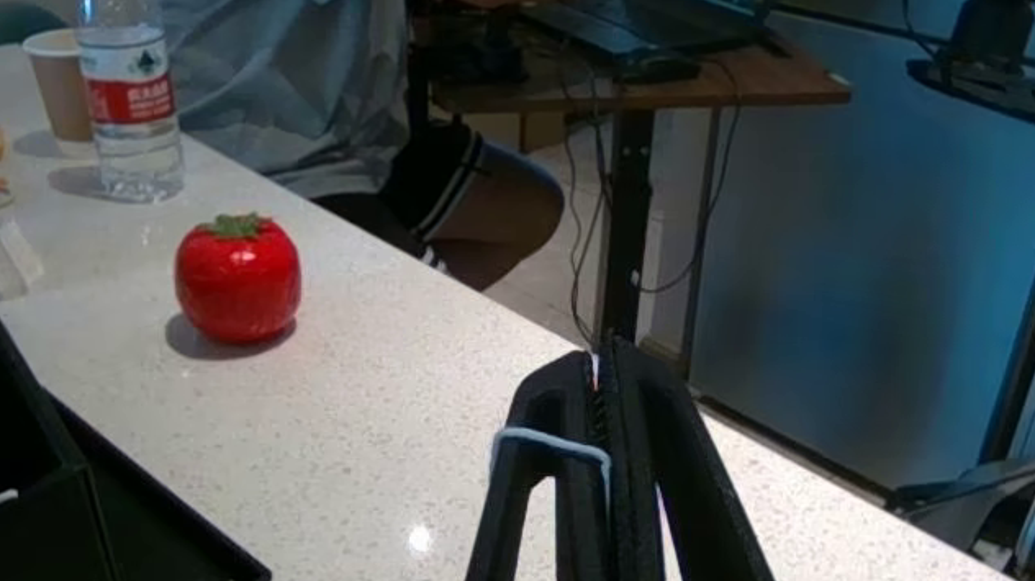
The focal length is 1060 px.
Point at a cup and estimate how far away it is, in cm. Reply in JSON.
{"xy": [53, 69], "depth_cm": 89.1}
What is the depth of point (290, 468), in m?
0.540
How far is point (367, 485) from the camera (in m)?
0.527
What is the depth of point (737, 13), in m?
1.433
